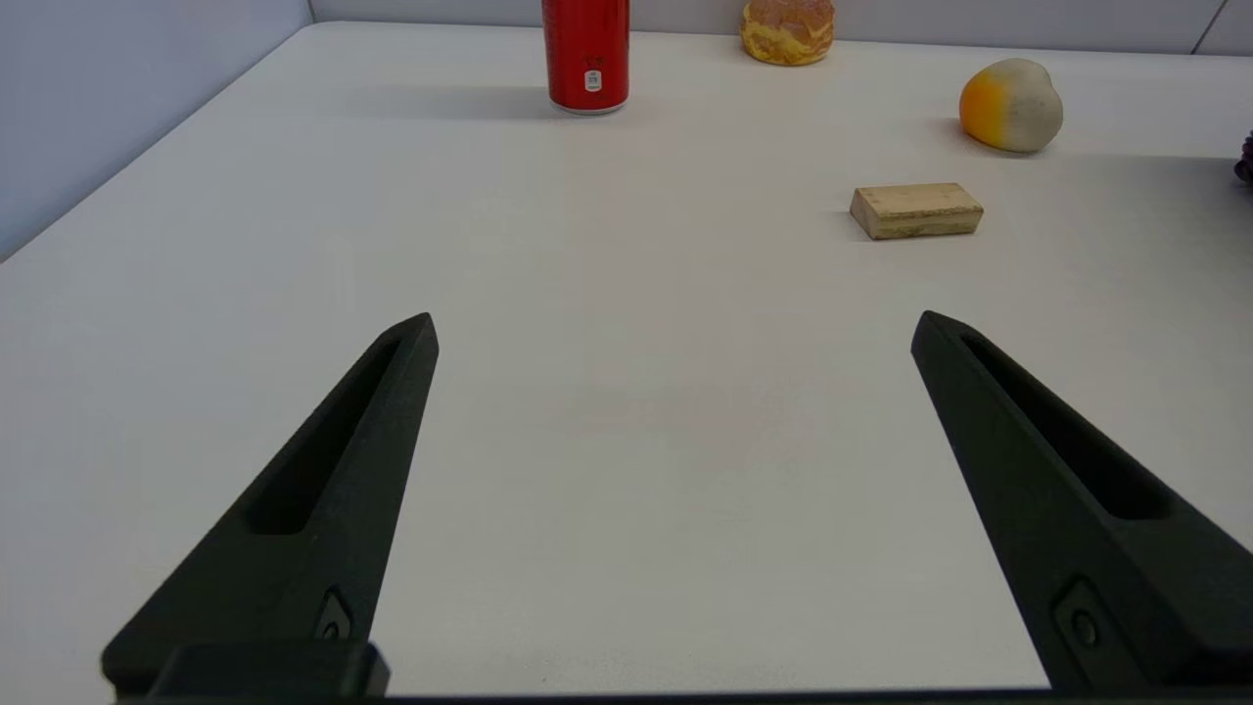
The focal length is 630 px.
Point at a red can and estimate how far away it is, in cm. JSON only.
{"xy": [585, 53], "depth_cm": 41.0}
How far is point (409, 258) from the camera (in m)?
0.31
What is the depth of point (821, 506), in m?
0.21
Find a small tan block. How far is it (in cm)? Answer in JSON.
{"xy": [916, 211], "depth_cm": 33.1}
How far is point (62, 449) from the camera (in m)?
0.22
